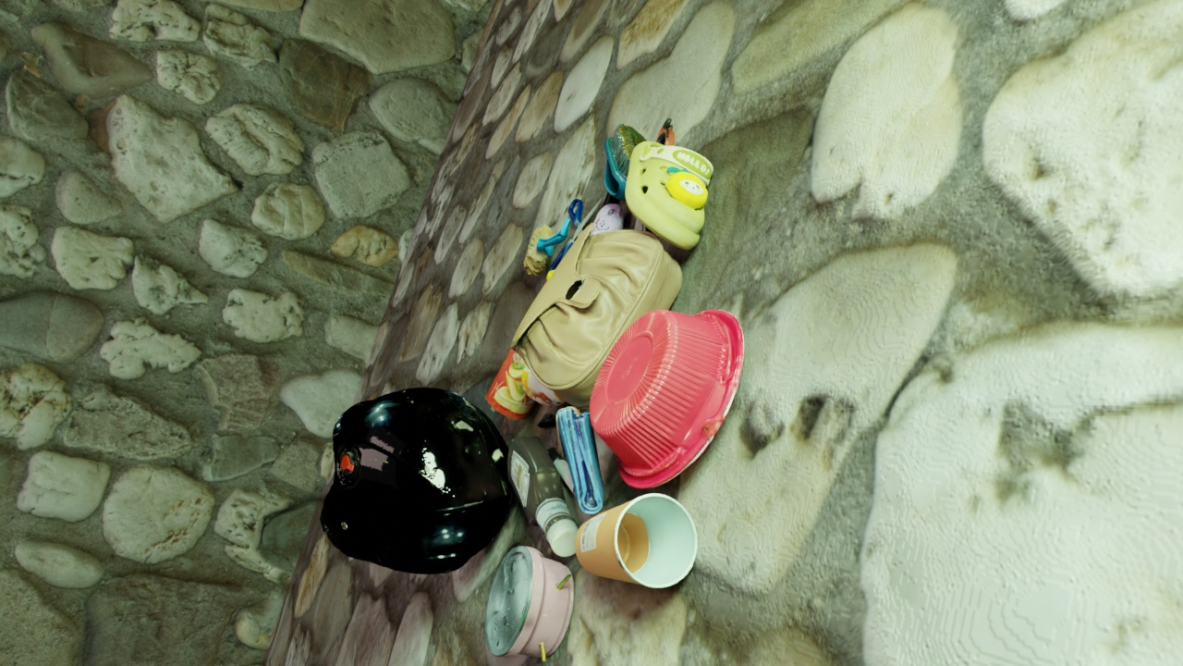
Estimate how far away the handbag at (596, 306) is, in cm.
93.6
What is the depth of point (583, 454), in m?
0.85
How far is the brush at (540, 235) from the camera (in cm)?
129.4
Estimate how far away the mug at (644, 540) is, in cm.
77.0
